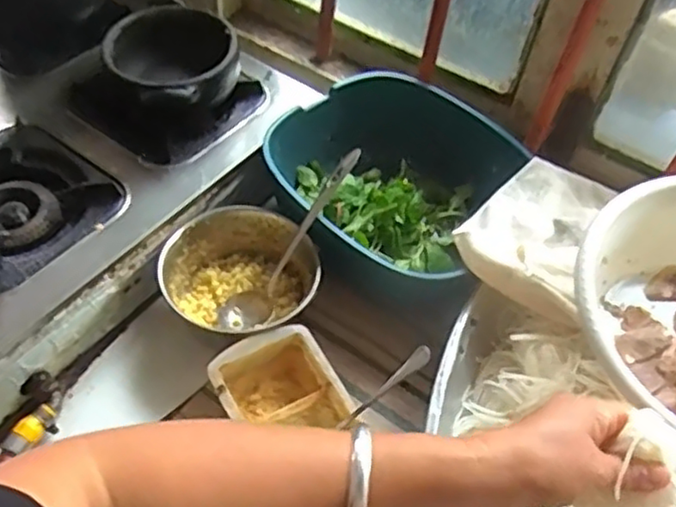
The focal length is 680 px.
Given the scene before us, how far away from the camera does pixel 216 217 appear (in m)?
0.73

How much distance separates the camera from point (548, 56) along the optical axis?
0.78 m

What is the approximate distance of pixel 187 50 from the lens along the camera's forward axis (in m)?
0.76

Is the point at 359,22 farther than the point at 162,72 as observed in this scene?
Yes

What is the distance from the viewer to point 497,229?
683mm

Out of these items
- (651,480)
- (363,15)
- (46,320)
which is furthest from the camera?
(363,15)

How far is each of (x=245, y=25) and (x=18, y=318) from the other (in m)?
0.56

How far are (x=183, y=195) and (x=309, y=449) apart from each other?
0.40 metres

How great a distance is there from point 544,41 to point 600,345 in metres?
0.41

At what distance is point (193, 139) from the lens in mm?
768

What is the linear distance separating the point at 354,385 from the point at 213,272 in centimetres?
19.6

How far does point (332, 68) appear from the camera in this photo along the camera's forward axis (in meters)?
0.93

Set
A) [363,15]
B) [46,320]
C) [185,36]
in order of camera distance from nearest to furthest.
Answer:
[46,320] < [185,36] < [363,15]

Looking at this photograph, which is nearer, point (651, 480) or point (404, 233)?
point (651, 480)

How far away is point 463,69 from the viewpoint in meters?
0.84

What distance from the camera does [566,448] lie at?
14.70 inches

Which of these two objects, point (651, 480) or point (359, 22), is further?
point (359, 22)

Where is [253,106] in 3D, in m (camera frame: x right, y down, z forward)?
(-0.101, -0.175, 0.804)

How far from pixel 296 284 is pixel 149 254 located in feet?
0.52

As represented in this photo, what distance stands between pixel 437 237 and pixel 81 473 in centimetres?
56.4

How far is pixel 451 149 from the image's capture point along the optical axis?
2.915ft

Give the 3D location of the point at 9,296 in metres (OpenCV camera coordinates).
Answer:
(-0.295, 0.038, 0.608)

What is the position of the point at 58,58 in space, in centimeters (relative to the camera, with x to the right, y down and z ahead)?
(-33.9, -23.6, 82.0)
